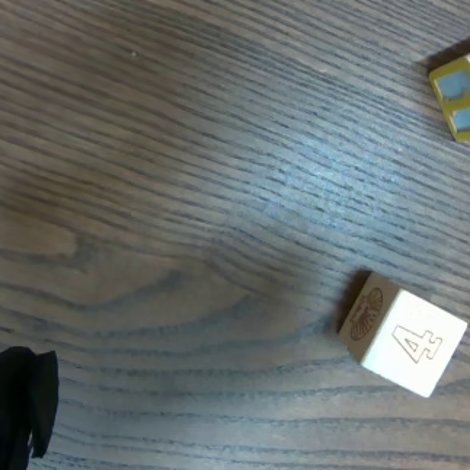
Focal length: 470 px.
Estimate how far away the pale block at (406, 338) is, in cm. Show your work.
Physical span ≈ 3.9 cm
Edges: (351, 309), (447, 361)
Span in the image = √((447 − 351)² + (361 − 309)²) = 109 px
Distance from the camera = focal length × physical span ÷ span in the image = 470 × 3.9 ÷ 109 = 16.8 cm
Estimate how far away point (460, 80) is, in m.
0.169
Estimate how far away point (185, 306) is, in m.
0.181
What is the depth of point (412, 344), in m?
0.163
